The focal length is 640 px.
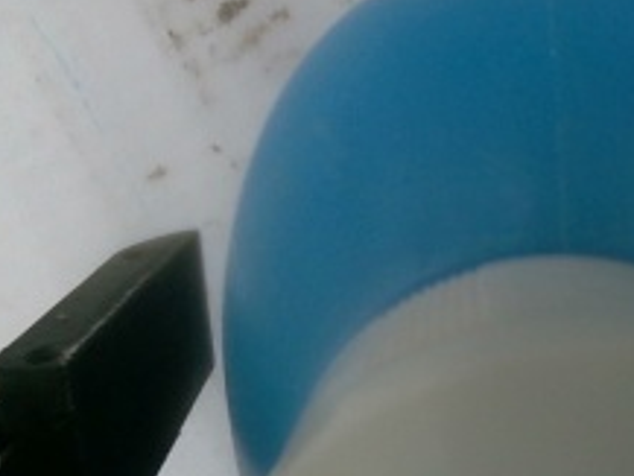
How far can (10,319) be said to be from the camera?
0.25 meters

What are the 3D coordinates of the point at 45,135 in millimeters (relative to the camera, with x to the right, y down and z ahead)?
(-92, -35, 230)

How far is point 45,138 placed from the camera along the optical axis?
230 millimetres

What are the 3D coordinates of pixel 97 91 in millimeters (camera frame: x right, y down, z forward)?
(-72, -49, 222)

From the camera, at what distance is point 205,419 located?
0.25 metres

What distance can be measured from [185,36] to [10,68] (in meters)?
0.06

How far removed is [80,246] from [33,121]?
0.149 feet

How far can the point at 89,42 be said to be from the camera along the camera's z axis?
218 millimetres

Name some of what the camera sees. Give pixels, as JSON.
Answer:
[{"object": "bottle", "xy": [536, 144]}]

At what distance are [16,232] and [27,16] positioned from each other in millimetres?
75

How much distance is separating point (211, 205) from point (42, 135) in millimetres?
63

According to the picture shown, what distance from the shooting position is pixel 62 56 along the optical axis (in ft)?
0.72

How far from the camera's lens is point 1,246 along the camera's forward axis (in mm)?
244

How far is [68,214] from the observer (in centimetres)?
23.5

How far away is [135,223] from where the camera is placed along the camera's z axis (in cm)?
23.1
